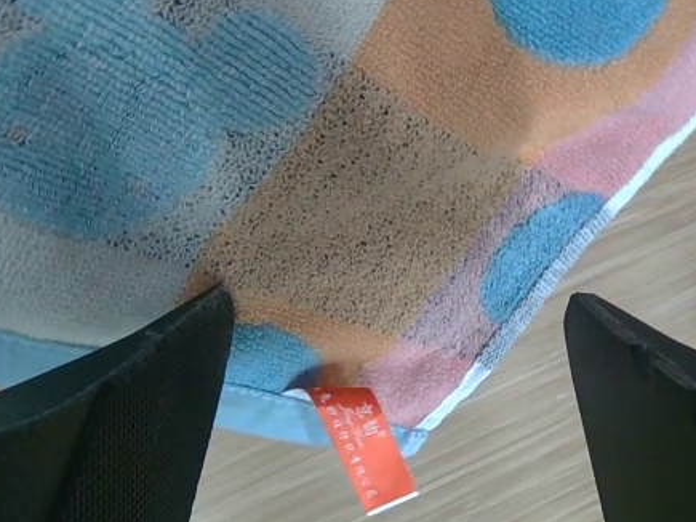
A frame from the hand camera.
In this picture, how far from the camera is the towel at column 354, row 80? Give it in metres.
0.133 metres

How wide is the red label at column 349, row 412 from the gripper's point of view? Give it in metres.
0.014 metres

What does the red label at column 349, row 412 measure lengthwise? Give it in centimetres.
3.5 centimetres

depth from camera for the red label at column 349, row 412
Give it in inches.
6.6 inches

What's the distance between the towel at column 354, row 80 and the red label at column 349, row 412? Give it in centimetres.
8.8 centimetres

